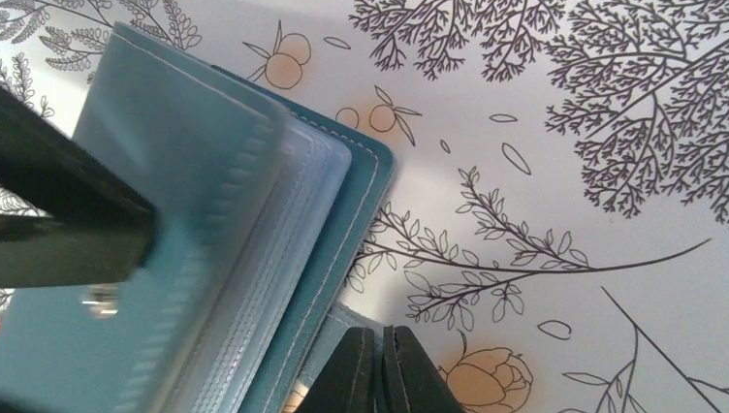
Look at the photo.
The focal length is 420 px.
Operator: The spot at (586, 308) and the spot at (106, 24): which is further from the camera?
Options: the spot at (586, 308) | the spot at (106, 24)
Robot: the spot at (106, 24)
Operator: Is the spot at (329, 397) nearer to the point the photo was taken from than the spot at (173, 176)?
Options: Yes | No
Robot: Yes
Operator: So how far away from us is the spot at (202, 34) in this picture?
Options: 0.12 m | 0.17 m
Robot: 0.12 m
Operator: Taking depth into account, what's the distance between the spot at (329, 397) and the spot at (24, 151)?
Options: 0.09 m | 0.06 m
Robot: 0.06 m
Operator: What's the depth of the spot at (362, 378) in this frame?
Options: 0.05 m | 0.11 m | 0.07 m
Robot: 0.07 m
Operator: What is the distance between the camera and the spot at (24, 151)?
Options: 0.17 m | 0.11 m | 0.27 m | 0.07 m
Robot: 0.07 m
